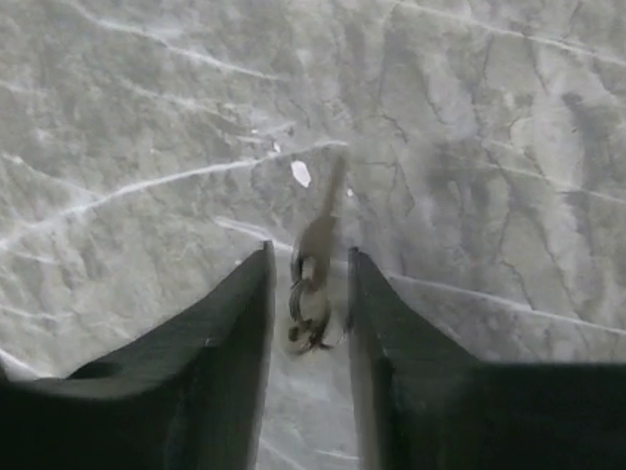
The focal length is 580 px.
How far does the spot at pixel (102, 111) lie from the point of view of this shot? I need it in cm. 17.7 centimetres
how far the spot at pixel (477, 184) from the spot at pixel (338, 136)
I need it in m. 0.042 metres
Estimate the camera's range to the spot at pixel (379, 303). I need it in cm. 10.6 centimetres
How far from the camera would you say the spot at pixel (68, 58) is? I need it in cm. 17.2 centimetres
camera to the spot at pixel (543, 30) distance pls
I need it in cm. 14.3 centimetres
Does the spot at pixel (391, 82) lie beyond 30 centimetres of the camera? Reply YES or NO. NO
